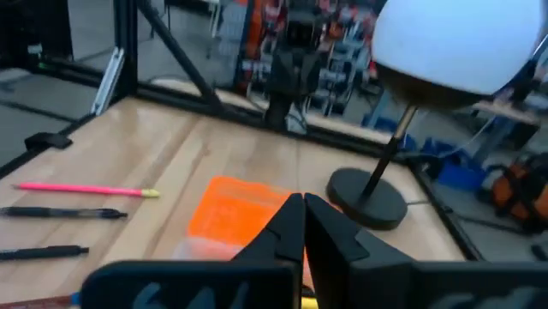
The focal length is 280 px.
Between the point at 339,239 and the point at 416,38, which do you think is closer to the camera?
the point at 339,239

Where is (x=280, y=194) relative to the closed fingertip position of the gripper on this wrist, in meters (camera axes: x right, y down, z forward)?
(-0.004, 0.042, 0.327)

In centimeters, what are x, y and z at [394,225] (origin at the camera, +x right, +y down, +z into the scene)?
(19.7, 11.6, 46.4)

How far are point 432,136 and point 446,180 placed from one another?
78.5 centimetres

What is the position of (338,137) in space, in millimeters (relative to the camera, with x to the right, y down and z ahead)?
(151, -43, 678)

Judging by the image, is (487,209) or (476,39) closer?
(476,39)

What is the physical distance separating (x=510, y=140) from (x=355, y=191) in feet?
11.236

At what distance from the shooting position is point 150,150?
1.595ft

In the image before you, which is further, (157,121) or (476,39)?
(157,121)

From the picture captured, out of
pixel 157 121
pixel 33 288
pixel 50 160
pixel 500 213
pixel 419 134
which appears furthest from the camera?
pixel 419 134

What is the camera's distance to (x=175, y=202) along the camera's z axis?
404 mm

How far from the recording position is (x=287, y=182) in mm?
509

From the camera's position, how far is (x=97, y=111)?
21.26 inches

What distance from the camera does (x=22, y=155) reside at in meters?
0.402

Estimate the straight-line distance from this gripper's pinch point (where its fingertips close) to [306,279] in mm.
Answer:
260

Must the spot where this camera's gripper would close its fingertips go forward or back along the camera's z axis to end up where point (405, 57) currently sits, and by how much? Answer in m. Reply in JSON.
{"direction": "forward", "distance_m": 0.232}

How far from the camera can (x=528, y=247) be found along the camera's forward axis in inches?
70.44

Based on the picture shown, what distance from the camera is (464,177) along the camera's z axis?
2.137 meters

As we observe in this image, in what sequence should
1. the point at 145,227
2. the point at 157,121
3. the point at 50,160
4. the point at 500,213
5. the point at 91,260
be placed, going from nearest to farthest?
the point at 91,260 < the point at 145,227 < the point at 50,160 < the point at 157,121 < the point at 500,213

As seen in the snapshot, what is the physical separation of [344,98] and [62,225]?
1.923 meters

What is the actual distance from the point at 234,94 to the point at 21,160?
0.451 meters

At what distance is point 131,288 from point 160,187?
415 millimetres

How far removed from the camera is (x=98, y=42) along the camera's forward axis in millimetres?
2521

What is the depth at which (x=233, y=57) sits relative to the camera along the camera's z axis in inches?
94.25

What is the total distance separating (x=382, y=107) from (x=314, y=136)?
1804 mm

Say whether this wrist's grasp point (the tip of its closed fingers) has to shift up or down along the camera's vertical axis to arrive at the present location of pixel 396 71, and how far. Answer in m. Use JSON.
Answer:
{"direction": "up", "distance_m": 0.126}

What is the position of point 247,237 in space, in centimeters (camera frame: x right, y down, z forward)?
(-3.9, 10.9, 37.2)
